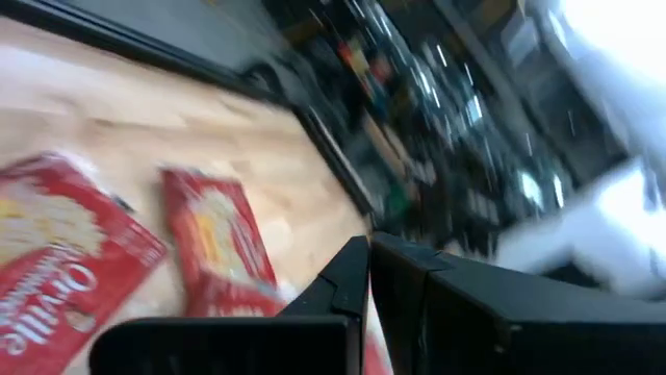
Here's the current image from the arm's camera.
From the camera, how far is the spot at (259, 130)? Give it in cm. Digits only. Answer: 61.8
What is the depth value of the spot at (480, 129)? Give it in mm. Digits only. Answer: 2735
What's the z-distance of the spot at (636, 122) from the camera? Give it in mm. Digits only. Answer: 2451
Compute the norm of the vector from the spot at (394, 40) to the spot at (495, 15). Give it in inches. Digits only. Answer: 32.5
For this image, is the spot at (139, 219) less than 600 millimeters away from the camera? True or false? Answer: true
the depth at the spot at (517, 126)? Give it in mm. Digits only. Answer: 2678
